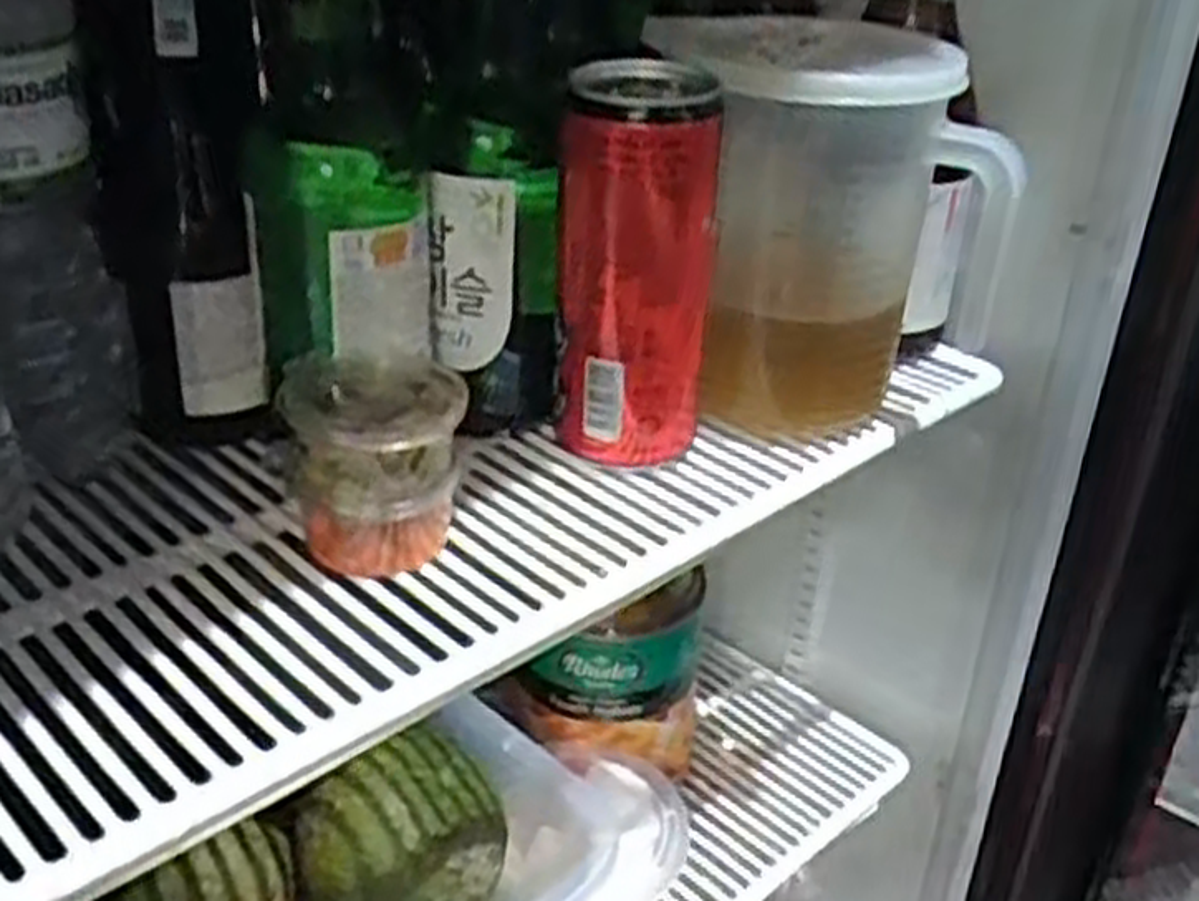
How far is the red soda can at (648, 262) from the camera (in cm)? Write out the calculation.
Edge pixels: (643, 57), (632, 467)
Physical span ≈ 15.4 cm
Span in the image = √((643 - 632)² + (467 - 57)²) = 410 px
Focal length ≈ 1280 px
Distance = focal length × physical span / span in the image = 1280 × 15.4 / 410 = 48.1 cm
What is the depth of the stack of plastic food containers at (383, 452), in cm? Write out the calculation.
Edge pixels: (370, 354), (370, 579)
Physical span ≈ 7.7 cm
Span in the image = 579 - 354 = 225 px
Distance = focal length × physical span / span in the image = 1280 × 7.7 / 225 = 43.8 cm
